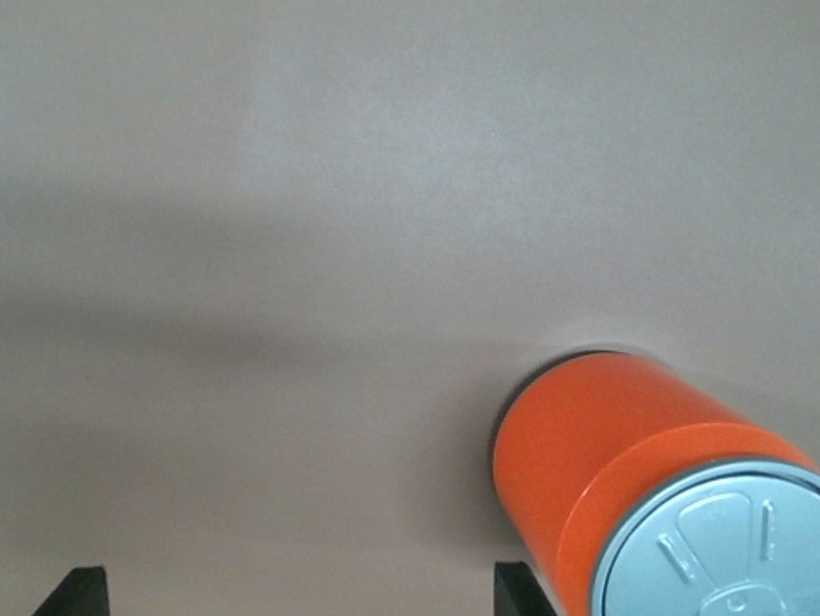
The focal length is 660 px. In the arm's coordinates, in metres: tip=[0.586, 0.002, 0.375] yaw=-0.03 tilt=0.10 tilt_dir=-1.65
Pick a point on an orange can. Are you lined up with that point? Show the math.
Orange can: pixel (692, 542)
Where the gripper would land: (329, 306)
Gap right in the image ≈ 0.205 m
Gap up in the image ≈ -0.102 m
Image right, in the arm's axes = (cos(yaw), sin(yaw)) = (cos(-0.03), sin(-0.03)) = (1.000, -0.030)
Image up, in the arm's axes = (-sin(yaw), cos(yaw)) = (0.030, 1.000)
Move = gap right × image right + gap up × image up = 0.205 × (1.000, -0.030) + (-0.102) × (0.030, 1.000) = (0.202, -0.108) m
Goal = tip + move = (0.586, 0.002) + (0.202, -0.108) = (0.788, -0.106) m
Distance to move = √(0.202² + (-0.108)²) = 0.229 m
Lined up (within 0.02 m)? 0.229 ≥ 0.02, so no
